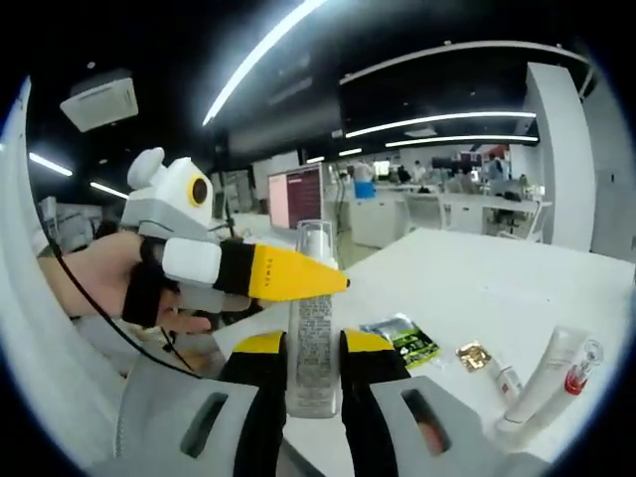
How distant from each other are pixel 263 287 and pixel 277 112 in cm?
66.0

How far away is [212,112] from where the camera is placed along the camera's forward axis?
2524 millimetres

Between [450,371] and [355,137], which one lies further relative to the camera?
[355,137]

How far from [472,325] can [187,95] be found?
3491 mm

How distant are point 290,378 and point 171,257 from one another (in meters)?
0.087

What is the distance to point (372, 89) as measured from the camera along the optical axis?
2.980 metres

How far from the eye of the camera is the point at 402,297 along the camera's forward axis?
20.47 inches

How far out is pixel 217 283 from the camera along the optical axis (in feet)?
0.324

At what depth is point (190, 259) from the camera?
0.311ft

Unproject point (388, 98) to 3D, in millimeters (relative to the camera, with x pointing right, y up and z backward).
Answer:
(1430, 2719, -3229)

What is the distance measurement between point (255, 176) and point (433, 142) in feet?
14.617

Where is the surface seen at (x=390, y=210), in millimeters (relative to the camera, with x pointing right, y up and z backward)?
(987, 381, -2598)

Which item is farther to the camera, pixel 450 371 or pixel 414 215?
pixel 414 215

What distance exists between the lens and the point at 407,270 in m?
0.670

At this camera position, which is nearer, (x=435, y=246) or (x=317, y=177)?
(x=317, y=177)

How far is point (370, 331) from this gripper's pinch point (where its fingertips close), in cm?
34.2

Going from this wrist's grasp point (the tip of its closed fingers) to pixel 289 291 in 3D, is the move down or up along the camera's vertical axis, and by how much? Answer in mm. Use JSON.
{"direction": "up", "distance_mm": 30}

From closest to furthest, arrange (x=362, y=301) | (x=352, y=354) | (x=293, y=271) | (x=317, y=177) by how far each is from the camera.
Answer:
1. (x=352, y=354)
2. (x=293, y=271)
3. (x=362, y=301)
4. (x=317, y=177)

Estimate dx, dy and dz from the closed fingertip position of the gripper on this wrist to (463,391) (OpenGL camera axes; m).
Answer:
(0.227, -0.187, -0.076)

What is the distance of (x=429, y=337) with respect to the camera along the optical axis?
1.159 feet

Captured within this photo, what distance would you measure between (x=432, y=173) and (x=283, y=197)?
5.097m

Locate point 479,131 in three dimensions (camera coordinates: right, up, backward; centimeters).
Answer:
(395.3, 257.9, -336.4)

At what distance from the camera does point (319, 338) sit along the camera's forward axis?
101mm

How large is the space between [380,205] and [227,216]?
6.567ft

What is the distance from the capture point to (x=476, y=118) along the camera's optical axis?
3.243 m

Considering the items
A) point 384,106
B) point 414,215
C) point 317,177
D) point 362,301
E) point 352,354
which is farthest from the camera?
point 384,106

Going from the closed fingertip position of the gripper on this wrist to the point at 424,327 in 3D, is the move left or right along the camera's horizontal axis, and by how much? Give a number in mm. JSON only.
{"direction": "right", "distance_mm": 232}
